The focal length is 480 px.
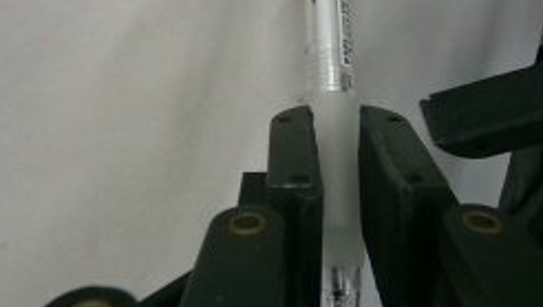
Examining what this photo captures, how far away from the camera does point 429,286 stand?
0.07m

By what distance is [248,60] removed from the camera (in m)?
0.17

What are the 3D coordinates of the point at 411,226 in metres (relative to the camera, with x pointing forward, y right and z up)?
(0.072, 0.021, -0.011)

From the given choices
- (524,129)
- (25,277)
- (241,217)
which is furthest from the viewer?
(25,277)

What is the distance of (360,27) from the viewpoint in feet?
0.59

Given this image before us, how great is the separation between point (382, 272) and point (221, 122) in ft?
0.32

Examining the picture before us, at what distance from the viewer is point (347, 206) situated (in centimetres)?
9.0

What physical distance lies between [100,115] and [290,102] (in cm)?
6.4

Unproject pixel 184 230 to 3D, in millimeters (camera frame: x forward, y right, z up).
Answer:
(154, -27, -24)

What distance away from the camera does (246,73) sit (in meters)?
0.17

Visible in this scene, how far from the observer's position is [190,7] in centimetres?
17.1

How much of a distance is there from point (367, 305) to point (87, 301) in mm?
117

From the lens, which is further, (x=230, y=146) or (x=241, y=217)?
(x=230, y=146)

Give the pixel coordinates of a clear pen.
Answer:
(323,14)

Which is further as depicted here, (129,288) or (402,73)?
(402,73)

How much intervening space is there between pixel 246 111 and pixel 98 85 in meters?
0.05

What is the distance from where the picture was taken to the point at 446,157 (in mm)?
176

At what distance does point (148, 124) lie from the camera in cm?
15.9
